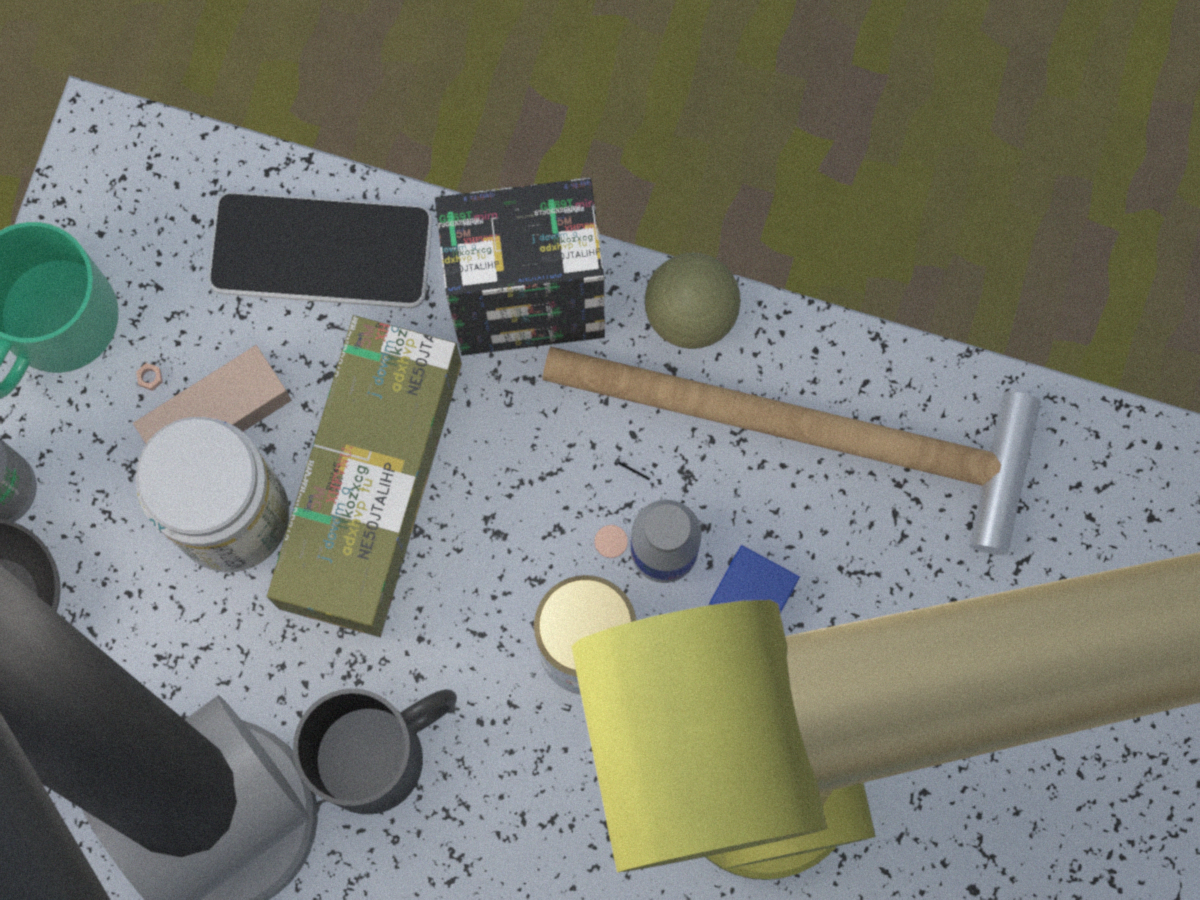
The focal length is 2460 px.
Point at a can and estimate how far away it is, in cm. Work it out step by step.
Position in the image: (575, 620)
Edge pixels: (544, 668), (610, 581)
Span in pixels = sqrt((610 - 544)^2 + (668 - 581)^2) = 109 px
True span ≈ 7.0 cm
Distance from the camera = focal length * true span / span in pixels = 2460 * 7.0 / 109 = 158.0 cm
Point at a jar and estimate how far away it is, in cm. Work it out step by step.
Position in the image: (212, 494)
Edge pixels: (168, 538), (257, 450)
Span in pixels = sqrt((257 - 168)^2 + (538 - 450)^2) = 125 px
True span ≈ 8.0 cm
Distance from the camera = focal length * true span / span in pixels = 2460 * 8.0 / 125 = 157.4 cm
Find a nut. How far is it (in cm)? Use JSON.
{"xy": [146, 369], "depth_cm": 172.0}
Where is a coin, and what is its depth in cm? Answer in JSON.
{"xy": [611, 541], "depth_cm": 169.9}
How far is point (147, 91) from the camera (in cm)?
253.4
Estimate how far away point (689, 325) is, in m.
1.673
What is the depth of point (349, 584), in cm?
163.1
